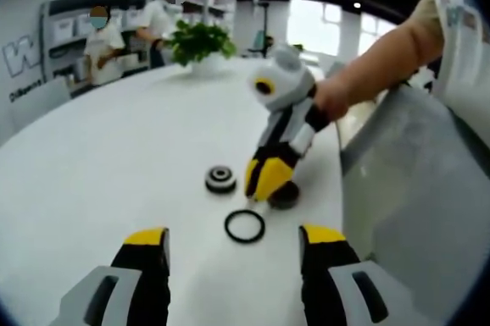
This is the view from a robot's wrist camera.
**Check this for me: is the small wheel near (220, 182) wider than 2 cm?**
yes

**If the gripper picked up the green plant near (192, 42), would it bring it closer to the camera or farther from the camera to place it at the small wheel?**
closer

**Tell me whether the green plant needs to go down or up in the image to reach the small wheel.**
down

